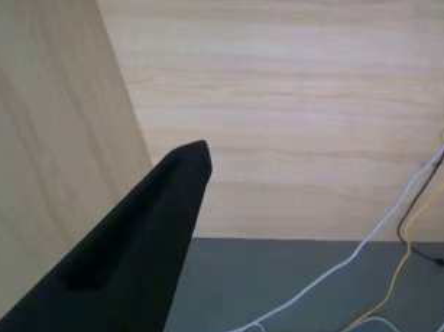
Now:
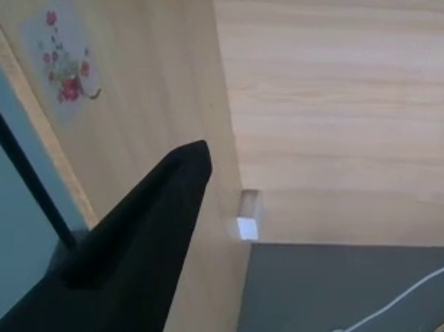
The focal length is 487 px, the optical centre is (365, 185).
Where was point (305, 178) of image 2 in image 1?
[219, 170]
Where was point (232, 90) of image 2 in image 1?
[129, 81]
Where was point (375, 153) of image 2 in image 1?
[283, 146]
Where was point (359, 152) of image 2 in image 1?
[267, 144]
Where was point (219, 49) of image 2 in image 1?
[107, 41]
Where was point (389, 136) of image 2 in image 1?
[294, 128]
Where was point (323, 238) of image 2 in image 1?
[249, 231]
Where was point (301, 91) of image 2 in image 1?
[197, 83]
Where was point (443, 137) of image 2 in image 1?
[348, 130]
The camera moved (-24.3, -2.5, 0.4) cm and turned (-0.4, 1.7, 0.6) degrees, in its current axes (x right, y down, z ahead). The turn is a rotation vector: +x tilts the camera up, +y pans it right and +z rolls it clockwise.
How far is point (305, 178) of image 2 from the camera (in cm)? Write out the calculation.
Same point in image 1: (219, 170)
Lens distortion: small
With the camera's turn undone = (219, 170) rotated by (0.4, -1.7, -0.6) degrees = (203, 168)
Parallax in x = 203 - 305 = -102 px
Pixels from centre = 203 - 365 = -162 px
Depth = (focal length · move right - pixels from centre · move ahead) / parallax = (487 · (-24.3) - (-162) · 0.4) / (-102) = (-11834.1 - (-64.8)) / (-102) = -11769.3 / (-102) = 115.4 cm
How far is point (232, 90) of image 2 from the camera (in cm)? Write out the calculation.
Same point in image 1: (129, 81)
Lens distortion: small
With the camera's turn undone = (129, 81) rotated by (0.4, -1.7, -0.6) degrees = (109, 78)
Parallax in x = 109 - 232 = -123 px
Pixels from centre = 109 - 365 = -256 px
Depth = (focal length · move right - pixels from centre · move ahead) / parallax = (487 · (-24.3) - (-256) · 0.4) / (-123) = (-11834.1 - (-102.4)) / (-123) = -11731.7 / (-123) = 95.4 cm
